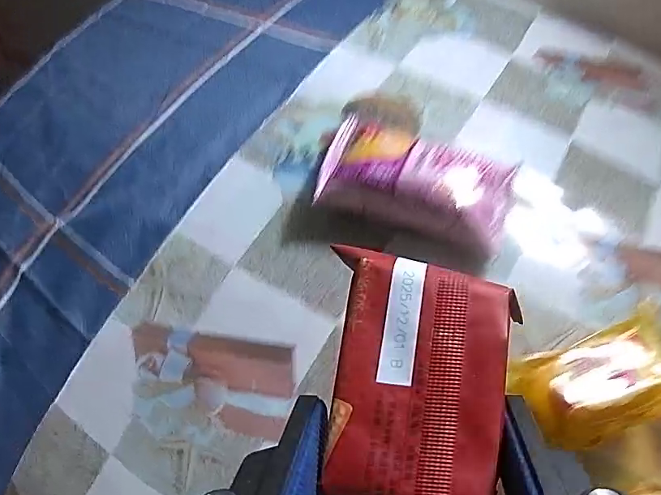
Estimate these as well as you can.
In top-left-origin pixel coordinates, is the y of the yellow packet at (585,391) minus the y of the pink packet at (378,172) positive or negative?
Positive
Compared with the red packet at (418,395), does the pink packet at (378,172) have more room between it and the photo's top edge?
No
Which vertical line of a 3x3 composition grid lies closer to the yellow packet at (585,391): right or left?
Right
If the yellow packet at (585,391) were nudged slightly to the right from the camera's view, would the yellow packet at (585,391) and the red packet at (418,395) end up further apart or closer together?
Further apart
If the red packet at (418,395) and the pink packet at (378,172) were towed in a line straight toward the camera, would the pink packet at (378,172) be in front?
No
